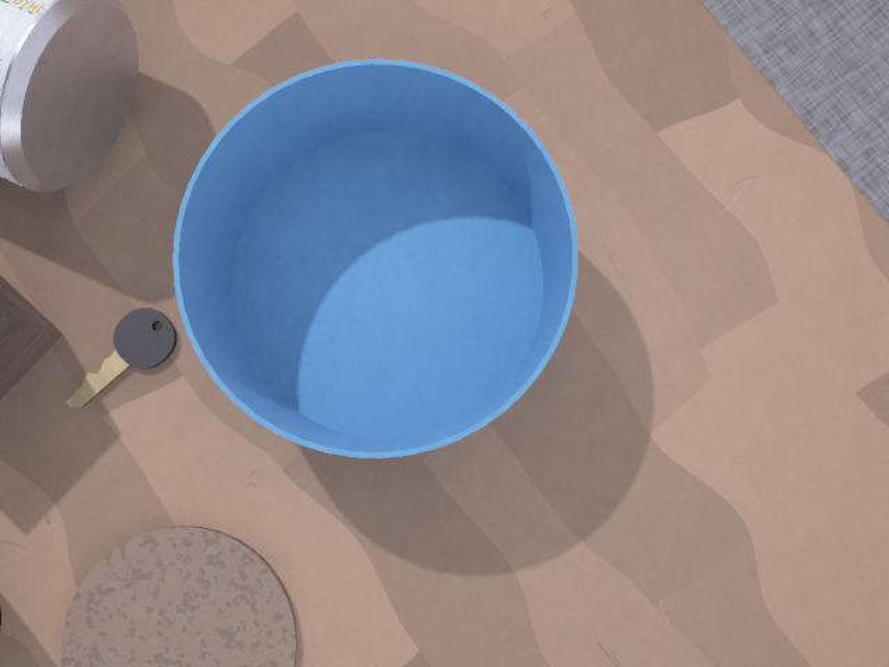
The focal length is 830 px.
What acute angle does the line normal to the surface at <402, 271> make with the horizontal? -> Approximately 90°
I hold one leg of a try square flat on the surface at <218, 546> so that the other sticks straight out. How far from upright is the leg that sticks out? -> Approximately 0°
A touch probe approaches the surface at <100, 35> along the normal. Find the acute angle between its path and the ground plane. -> Approximately 0°
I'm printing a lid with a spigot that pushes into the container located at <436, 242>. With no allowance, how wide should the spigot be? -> Approximately 12.5cm
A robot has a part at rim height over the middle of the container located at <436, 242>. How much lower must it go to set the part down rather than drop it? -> Approximately 5.5cm
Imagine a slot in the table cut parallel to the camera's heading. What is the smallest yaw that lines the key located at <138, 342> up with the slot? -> Approximately 49°
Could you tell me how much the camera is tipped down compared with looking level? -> Approximately 84°
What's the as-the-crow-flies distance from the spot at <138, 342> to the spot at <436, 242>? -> Approximately 12.0cm
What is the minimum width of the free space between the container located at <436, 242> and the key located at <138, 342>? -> Approximately 2.2cm
